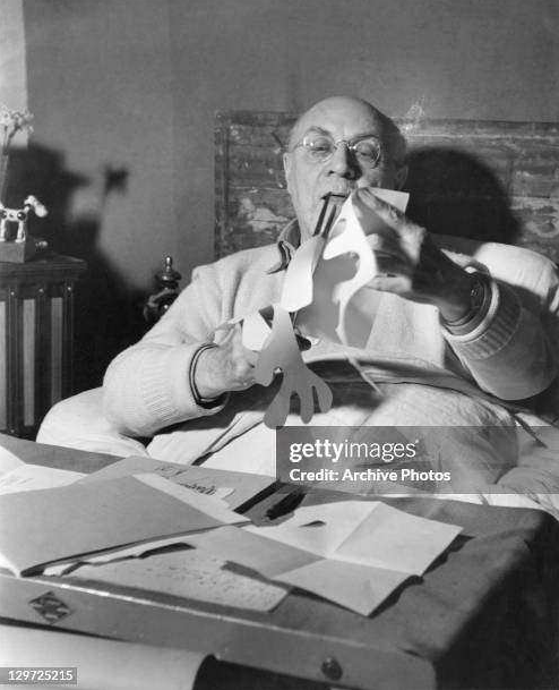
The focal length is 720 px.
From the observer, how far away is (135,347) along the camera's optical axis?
3.85ft

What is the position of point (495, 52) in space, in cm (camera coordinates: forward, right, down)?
(128, 38, -52)

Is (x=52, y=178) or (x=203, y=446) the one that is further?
(x=52, y=178)

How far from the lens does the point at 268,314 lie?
95cm

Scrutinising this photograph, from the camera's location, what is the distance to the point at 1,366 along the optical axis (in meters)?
1.57

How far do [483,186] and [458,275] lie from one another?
608 mm

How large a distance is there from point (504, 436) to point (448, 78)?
682 millimetres

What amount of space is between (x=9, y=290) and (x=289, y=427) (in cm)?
89

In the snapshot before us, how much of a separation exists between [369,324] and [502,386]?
0.23 metres

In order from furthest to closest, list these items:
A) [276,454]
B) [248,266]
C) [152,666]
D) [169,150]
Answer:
[169,150] → [248,266] → [276,454] → [152,666]

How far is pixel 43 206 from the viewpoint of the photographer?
1645mm

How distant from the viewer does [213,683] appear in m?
0.59

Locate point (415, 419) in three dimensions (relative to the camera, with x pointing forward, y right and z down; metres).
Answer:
(1.04, 0.20, 0.11)

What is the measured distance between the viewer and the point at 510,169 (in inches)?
54.6

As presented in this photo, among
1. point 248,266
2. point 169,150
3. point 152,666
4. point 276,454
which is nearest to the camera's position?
point 152,666

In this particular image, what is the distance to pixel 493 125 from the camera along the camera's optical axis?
135 centimetres

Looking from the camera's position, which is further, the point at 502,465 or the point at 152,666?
the point at 502,465

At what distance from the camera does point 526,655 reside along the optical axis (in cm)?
64

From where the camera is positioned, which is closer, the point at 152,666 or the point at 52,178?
the point at 152,666

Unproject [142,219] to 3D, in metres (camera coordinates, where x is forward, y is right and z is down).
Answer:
(1.71, -0.33, -0.30)

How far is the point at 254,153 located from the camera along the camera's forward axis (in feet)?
4.97

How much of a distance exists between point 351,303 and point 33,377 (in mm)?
881

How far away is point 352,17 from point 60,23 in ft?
1.99
